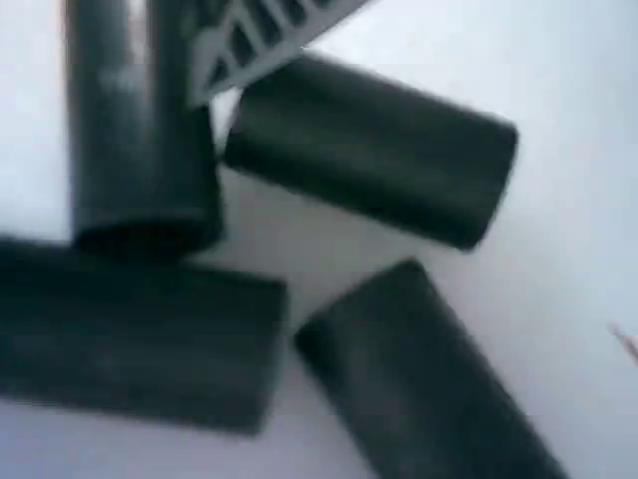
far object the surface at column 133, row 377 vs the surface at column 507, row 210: surface at column 507, row 210
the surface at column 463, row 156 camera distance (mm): 124
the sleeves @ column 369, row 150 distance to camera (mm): 123
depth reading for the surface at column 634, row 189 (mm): 159
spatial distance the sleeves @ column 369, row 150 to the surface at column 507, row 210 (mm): 66
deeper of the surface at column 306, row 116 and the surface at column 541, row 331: surface at column 541, row 331
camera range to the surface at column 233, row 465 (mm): 183
